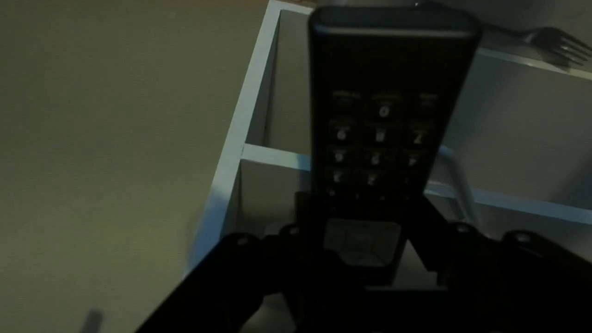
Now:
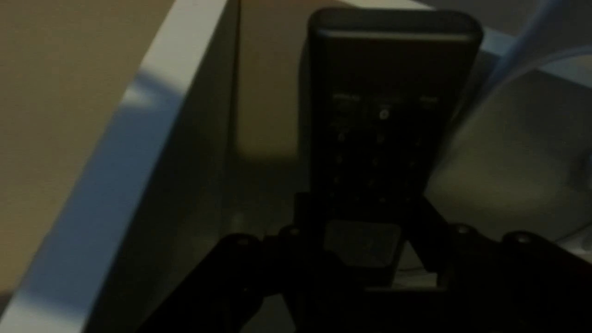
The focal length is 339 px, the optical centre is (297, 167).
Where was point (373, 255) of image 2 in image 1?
moved
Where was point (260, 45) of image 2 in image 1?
[253, 186]
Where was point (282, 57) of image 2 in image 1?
[266, 190]
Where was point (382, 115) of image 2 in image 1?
moved
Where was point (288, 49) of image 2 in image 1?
[269, 186]
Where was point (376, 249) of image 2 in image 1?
moved
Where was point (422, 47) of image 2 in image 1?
moved
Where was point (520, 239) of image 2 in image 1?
on the gripper
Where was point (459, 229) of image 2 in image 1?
on the gripper
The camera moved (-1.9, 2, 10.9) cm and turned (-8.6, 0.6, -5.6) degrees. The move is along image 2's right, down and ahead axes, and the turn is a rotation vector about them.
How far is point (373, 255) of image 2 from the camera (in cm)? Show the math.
In image 1: it moved, so can't triangulate
Estimated depth ≈ 16.6 cm
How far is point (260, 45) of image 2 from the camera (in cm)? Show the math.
In image 1: (253, 186)
Lens distortion: small
With the camera's turn undone = (253, 186) rotated by (8.6, -0.6, 5.6) degrees = (250, 130)
Shift in y = 130 - 45 = 85 px
Pixels from centre = 130 - 167 = -37 px
Depth = (focal length × move down - pixels from centre × move ahead) / shift = (339 × 2 - (-37) × 10.9) / 85 = (678 - (-403.3)) / 85 = 1081.3 / 85 = 12.7 cm
